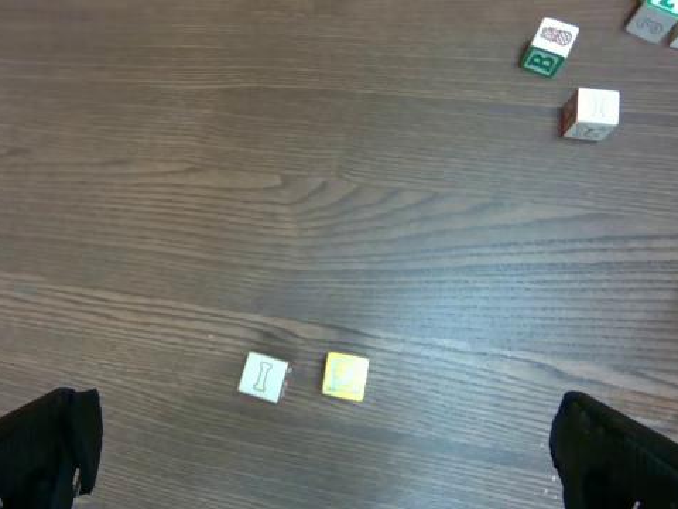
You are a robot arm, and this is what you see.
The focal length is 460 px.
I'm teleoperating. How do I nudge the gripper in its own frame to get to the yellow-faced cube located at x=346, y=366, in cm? Right by 2.7 centimeters, down by 14.3 centimeters and forward by 18.8 centimeters.
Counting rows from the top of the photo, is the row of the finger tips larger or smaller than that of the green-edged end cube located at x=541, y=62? Larger.
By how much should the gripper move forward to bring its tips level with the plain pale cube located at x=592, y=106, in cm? Roughly 29.9 centimeters.
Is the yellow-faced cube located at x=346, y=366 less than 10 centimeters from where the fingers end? No.
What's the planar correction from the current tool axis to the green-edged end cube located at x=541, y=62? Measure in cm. Right by 19.7 centimeters and up by 4.9 centimeters.
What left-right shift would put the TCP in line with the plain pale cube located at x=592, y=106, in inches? Right by 8.7 inches.
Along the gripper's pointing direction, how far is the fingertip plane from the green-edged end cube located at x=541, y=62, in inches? Roughly 13.8 inches.
